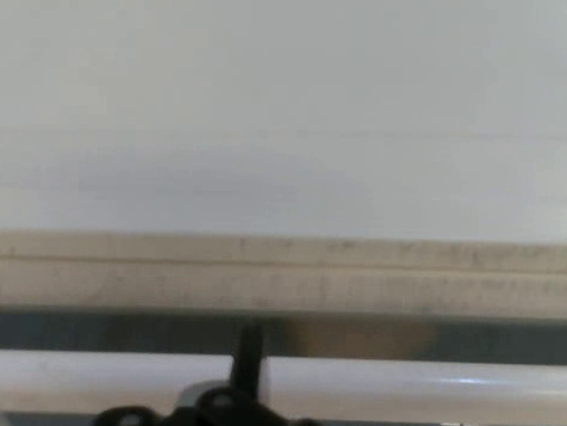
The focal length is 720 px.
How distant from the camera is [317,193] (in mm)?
283

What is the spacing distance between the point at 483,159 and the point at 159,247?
135mm

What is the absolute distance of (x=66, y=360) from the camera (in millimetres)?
255

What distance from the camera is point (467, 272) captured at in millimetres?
276

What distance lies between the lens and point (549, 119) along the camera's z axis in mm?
310

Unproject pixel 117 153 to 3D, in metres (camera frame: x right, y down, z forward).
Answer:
(-0.068, -0.024, 0.296)

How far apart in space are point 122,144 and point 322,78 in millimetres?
94

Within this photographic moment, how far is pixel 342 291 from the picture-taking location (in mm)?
285

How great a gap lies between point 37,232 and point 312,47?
152 mm

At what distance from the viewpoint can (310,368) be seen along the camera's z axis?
0.247 meters

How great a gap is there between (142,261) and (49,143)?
2.64 inches

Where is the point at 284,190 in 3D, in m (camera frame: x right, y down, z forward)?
(0.000, -0.009, 0.284)

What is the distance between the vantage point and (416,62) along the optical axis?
0.333 m

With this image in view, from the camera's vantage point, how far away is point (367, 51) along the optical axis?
338 millimetres

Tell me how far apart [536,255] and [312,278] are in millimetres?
85

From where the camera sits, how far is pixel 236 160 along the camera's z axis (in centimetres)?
29.4

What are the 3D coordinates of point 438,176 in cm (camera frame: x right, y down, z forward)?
(6.3, -1.5, 29.0)

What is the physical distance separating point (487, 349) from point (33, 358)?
0.594 feet
